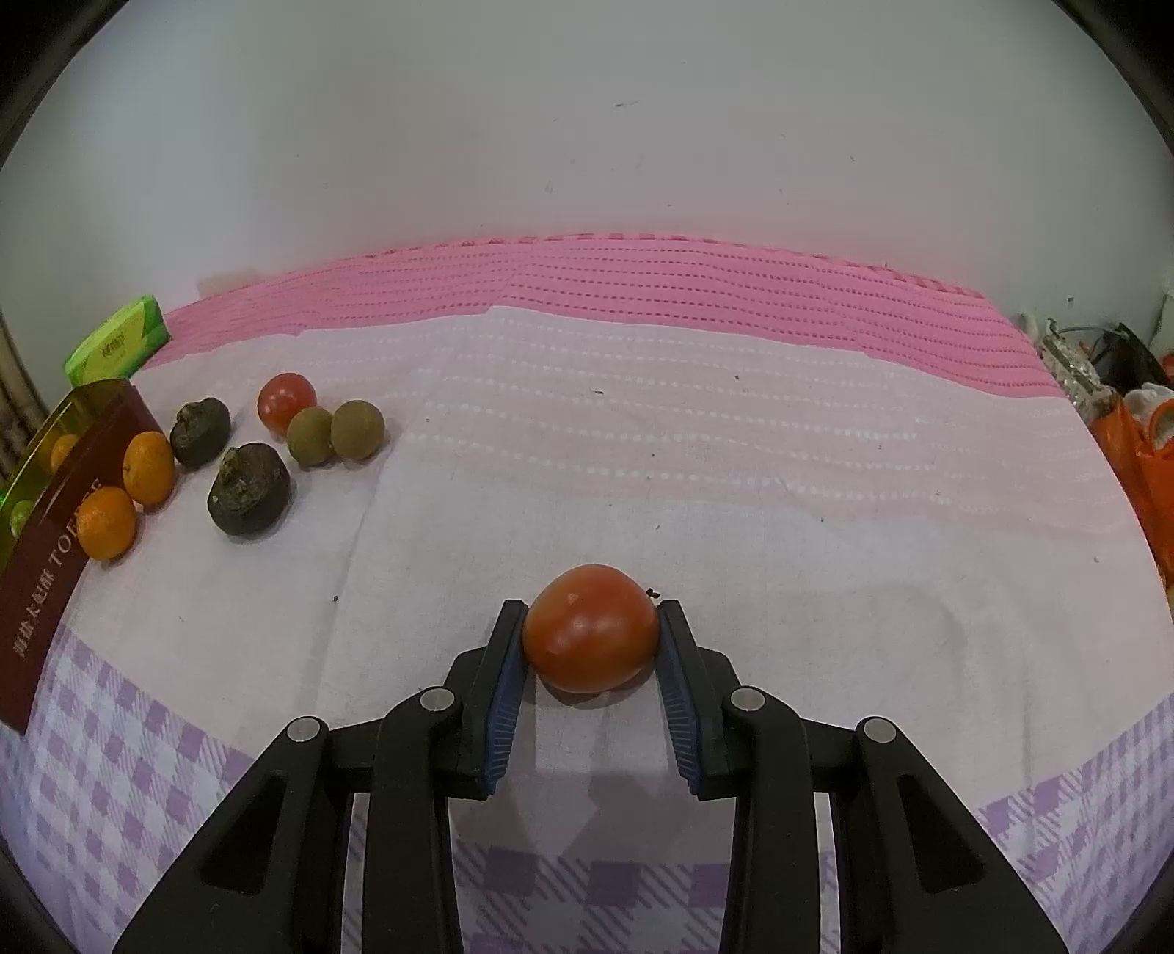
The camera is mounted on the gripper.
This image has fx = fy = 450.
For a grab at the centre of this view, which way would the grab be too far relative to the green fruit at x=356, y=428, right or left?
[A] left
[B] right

B

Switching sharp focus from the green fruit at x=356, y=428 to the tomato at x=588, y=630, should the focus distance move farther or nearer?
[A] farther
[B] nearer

B

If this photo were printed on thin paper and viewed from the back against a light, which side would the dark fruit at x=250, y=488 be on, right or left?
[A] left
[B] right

B

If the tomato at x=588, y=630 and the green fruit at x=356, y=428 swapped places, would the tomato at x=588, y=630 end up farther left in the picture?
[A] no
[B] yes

B

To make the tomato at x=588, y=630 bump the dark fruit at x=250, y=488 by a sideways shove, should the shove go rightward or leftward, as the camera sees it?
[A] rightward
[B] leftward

B

